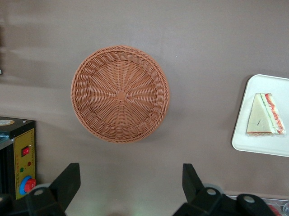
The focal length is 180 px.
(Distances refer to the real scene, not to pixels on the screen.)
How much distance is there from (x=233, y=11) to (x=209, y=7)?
75 millimetres

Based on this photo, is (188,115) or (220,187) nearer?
(188,115)

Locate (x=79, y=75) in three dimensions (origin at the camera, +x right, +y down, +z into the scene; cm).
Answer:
(-19.4, -10.1, 50.9)

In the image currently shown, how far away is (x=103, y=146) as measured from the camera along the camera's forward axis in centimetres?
61.0

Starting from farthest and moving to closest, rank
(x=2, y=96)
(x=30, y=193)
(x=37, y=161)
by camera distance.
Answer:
1. (x=37, y=161)
2. (x=2, y=96)
3. (x=30, y=193)

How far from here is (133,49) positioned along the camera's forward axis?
0.49 metres

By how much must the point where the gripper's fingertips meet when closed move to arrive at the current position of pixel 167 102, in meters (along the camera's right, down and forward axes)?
(0.078, -0.078, 0.358)

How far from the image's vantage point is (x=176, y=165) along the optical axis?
0.63m

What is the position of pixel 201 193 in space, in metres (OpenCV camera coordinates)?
(0.033, 0.050, 0.103)

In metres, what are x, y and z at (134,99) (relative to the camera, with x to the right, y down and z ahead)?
(-0.035, -0.036, 0.564)

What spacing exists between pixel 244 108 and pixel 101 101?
0.47 metres

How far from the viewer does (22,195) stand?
55.2 cm

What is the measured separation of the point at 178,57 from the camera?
54.8cm

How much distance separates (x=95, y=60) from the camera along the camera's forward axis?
0.51 m

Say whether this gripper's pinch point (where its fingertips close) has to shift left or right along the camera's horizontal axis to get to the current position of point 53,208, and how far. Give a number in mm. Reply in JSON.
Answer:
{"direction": "left", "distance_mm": 32}

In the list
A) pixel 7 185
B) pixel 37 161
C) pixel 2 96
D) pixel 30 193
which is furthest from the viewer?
pixel 37 161

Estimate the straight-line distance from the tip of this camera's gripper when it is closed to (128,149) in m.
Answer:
0.46

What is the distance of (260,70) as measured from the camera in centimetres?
55.8

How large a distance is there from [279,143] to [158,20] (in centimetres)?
58.6

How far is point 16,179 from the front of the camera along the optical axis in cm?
52.3

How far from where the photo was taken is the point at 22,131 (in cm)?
52.4

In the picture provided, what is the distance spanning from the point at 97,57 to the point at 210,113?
0.40 m

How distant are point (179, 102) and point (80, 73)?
0.32 meters

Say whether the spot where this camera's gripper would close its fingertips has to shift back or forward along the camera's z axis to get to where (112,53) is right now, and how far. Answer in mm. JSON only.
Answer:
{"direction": "forward", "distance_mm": 339}

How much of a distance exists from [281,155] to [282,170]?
0.07m

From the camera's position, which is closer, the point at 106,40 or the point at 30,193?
the point at 30,193

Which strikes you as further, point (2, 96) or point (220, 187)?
point (220, 187)
